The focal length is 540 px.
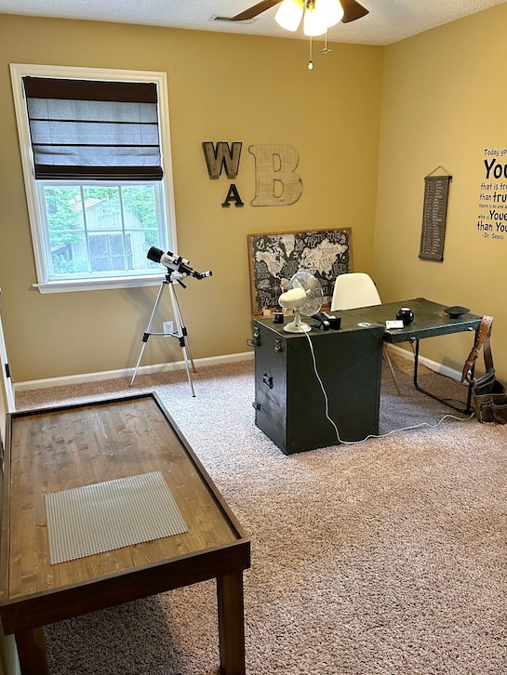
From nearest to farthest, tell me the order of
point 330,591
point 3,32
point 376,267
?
1. point 330,591
2. point 3,32
3. point 376,267

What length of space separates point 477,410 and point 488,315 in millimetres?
799

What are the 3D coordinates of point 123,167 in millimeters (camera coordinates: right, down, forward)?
(-969, -1263, 4087)

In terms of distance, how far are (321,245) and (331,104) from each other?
117 cm

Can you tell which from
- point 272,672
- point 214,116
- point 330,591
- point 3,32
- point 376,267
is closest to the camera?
point 272,672

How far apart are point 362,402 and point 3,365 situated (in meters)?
2.25

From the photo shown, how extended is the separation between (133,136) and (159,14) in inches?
32.0

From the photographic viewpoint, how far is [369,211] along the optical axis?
16.4 feet

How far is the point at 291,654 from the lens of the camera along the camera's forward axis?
1.79 metres

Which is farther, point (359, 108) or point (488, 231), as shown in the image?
point (359, 108)

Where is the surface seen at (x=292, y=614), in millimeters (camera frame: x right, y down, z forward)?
(144, 1021, 1960)

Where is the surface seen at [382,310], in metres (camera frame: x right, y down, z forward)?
(0.86, -0.18, 3.59)

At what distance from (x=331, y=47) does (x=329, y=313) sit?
2.47 m

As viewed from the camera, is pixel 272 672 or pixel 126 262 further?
pixel 126 262

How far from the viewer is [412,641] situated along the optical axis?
1829mm

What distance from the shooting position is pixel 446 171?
4.12 m

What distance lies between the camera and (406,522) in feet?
8.14

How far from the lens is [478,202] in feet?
12.8

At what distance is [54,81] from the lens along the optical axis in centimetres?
379

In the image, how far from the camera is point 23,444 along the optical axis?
2171mm

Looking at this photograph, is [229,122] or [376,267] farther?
[376,267]

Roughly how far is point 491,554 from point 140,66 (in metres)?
3.84

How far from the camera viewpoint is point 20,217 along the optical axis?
12.9 feet
